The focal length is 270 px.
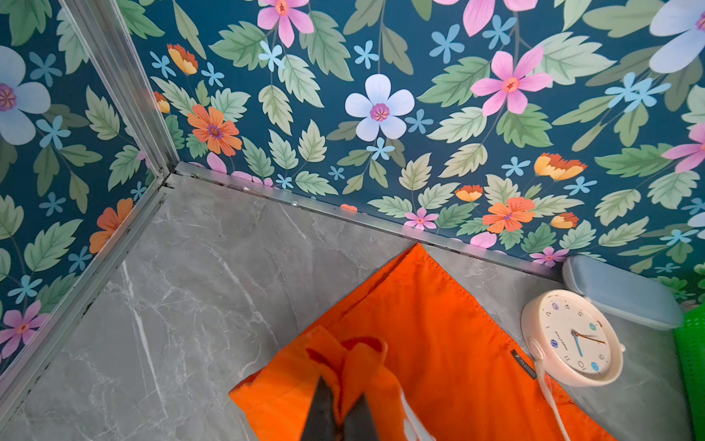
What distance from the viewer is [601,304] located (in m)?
0.45

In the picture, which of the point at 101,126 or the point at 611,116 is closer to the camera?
the point at 611,116

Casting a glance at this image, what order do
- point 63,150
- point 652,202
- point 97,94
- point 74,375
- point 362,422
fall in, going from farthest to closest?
point 652,202 > point 97,94 > point 63,150 > point 74,375 > point 362,422

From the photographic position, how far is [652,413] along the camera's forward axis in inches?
15.86

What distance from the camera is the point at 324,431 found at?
64 mm

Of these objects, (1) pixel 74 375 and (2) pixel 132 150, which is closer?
(1) pixel 74 375

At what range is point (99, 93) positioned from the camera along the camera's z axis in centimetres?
36.2

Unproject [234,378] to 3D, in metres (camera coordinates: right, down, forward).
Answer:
(-0.144, 0.180, 0.322)

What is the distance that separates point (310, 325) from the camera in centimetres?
36.5

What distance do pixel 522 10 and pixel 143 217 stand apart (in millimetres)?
546

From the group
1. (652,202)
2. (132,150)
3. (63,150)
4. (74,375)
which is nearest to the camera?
(74,375)

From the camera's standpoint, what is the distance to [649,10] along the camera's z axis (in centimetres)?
25.2

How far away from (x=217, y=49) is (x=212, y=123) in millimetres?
117

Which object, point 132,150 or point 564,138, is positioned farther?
point 132,150

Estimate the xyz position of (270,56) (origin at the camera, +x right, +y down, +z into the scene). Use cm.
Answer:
(-10.0, -18.6, 33.2)

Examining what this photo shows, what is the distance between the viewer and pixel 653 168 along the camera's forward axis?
359 millimetres

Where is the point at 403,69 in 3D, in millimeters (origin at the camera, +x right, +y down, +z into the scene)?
(58, -162, 321)

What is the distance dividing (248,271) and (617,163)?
0.51 metres

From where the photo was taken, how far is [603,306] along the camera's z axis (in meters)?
0.45

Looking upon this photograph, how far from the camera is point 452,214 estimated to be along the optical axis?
1.573ft

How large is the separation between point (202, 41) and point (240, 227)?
0.24 meters

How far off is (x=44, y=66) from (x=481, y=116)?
509 millimetres

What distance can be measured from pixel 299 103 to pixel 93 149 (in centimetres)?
29.8
